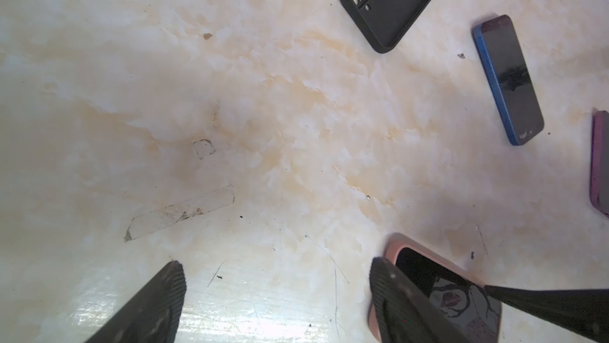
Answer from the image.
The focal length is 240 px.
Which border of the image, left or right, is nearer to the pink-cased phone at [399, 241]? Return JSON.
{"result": "right"}
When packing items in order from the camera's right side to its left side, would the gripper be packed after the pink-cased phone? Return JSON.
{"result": "yes"}
